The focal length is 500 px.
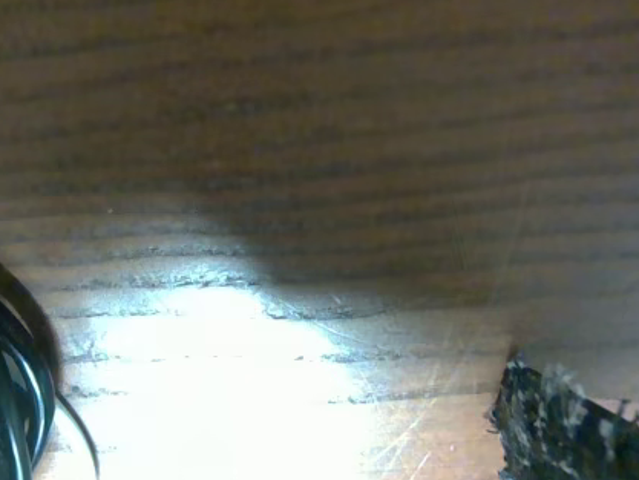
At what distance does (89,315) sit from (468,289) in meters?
0.066

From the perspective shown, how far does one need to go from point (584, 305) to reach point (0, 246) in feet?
0.331

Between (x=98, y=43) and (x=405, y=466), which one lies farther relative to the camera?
(x=405, y=466)

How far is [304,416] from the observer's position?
0.097 m

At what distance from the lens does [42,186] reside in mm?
72

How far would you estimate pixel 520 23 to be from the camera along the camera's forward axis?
0.239 ft

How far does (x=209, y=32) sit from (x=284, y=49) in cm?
1.1

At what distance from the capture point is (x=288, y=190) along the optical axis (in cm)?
7.8

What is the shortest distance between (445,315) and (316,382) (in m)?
0.026

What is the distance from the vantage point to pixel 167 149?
0.073 m

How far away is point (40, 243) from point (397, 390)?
0.070m

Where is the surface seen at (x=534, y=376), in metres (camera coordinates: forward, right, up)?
(0.094, 0.038, -0.024)

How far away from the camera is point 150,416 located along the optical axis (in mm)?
93

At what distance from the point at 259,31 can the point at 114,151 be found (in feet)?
0.090

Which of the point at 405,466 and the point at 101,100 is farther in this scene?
the point at 405,466

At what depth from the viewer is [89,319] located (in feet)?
0.271

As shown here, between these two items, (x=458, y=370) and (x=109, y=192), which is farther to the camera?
(x=458, y=370)

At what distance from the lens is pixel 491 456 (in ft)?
0.354

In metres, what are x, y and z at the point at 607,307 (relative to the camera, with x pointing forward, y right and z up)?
(0.095, 0.050, -0.012)

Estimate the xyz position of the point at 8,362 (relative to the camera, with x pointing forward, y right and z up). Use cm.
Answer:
(8.1, -5.5, -2.2)

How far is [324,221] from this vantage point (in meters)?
0.081
